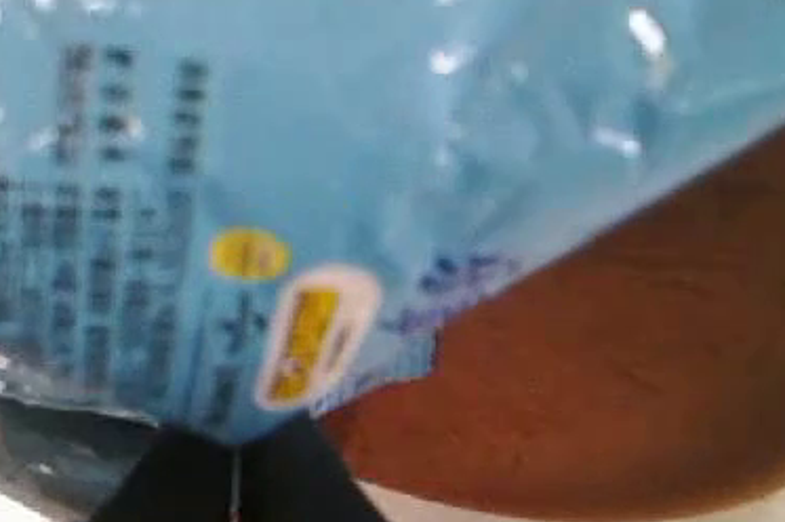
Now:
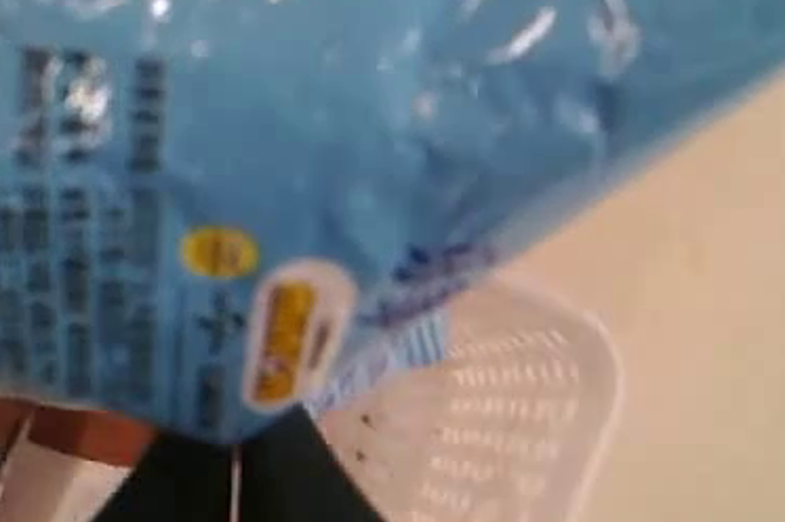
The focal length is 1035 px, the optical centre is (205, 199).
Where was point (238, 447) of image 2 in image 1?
on the gripper
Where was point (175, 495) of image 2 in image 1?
on the gripper
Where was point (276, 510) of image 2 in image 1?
on the gripper
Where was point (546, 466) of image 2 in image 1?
out of view
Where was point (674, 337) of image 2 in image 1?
out of view
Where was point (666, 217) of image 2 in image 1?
out of view
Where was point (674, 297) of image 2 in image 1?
out of view
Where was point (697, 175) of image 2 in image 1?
out of view
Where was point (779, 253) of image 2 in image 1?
out of view
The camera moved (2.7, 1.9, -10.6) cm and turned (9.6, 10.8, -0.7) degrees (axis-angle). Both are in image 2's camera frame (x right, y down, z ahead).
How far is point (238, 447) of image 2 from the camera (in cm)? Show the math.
Match in image 1: it moves with the camera, so can't triangulate
Depth ≈ 10.1 cm
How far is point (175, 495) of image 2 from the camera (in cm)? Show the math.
Match in image 1: it moves with the camera, so can't triangulate
Depth ≈ 8.9 cm
